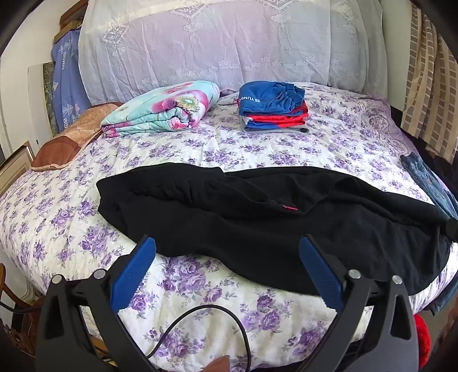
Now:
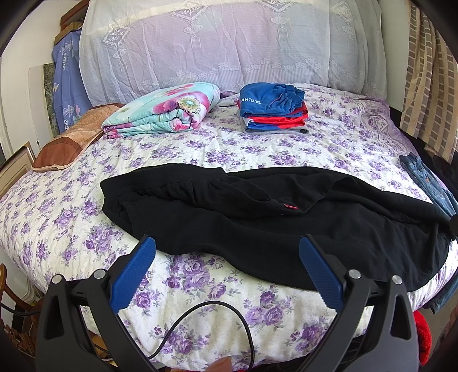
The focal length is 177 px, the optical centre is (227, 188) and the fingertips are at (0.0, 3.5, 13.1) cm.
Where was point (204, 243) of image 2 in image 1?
[200, 244]
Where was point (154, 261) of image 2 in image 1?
[153, 261]
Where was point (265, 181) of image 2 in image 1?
[264, 181]
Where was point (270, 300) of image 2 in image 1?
[267, 304]
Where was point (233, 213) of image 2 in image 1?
[230, 213]
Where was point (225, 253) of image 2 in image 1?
[222, 255]
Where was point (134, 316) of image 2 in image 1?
[129, 318]
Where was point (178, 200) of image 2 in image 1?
[174, 200]
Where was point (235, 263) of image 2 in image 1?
[232, 266]
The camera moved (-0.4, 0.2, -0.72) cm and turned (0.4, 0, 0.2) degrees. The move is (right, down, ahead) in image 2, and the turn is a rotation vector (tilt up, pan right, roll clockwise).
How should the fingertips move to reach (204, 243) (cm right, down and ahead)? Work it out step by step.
In image 1: (200, 244)
Lens distortion: small
Without the rotation = (200, 244) rotated by (-0.4, 0, -0.2) degrees = (200, 245)
Disparity in x = 200 - 204 = -4 px, too small to triangulate
Estimated depth ≈ 21.6 cm
Right of the camera ≈ -2.8 cm
Down from the camera ≈ 7.0 cm
Offset = (right, down, depth) - fingertips = (-2.8, 7.0, 21.6) - (0.0, 3.5, 13.1) = (-2.8, 3.5, 8.5) cm
Between the fingers? no
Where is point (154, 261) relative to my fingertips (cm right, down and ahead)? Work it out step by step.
In image 1: (153, 261)
Lens distortion: too large to triangulate
Estimated depth ≈ 20.4 cm
Right of the camera ≈ -9.6 cm
Down from the camera ≈ 9.6 cm
Offset = (right, down, depth) - fingertips = (-9.6, 9.6, 20.4) - (0.0, 3.5, 13.1) = (-9.6, 6.1, 7.3) cm
Between the fingers? no
